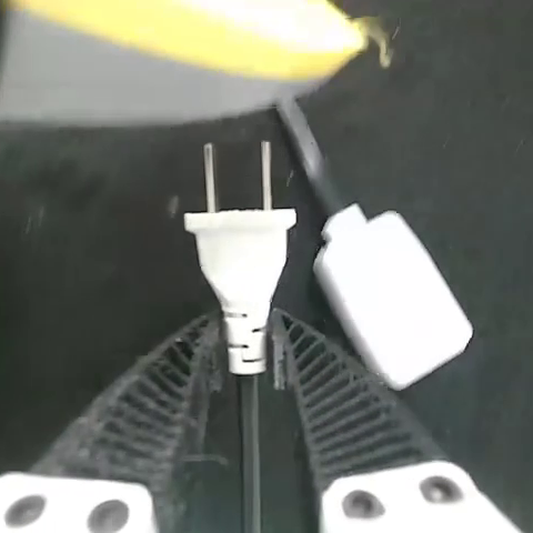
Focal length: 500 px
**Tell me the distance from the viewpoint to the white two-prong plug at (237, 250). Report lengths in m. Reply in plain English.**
In this image, the depth of the white two-prong plug at (237, 250) is roughly 0.111 m.

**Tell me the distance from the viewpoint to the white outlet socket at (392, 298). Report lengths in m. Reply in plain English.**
In this image, the depth of the white outlet socket at (392, 298) is roughly 0.153 m.

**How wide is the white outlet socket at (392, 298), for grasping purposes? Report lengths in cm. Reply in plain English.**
The real-world width of the white outlet socket at (392, 298) is close to 3.5 cm.

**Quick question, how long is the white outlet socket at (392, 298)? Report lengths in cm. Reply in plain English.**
The longest side of the white outlet socket at (392, 298) is approximately 5.7 cm.

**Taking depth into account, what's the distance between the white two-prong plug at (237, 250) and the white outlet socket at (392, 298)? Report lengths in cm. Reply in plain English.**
The real-world distance between the white two-prong plug at (237, 250) and the white outlet socket at (392, 298) is approximately 6.2 cm.

